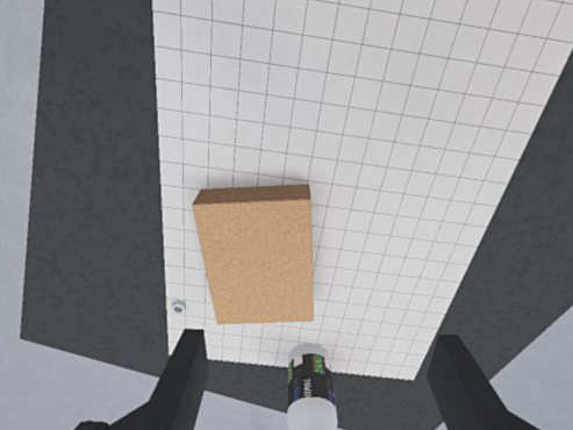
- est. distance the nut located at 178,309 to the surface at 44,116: 20.4 centimetres
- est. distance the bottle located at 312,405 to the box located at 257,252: 15.2 centimetres
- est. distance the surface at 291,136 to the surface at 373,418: 38.2 centimetres
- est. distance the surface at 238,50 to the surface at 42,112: 16.0 centimetres
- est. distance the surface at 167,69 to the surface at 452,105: 21.0 centimetres
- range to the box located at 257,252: 28.9 centimetres
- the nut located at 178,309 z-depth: 35.7 centimetres
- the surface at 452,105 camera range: 26.9 centimetres
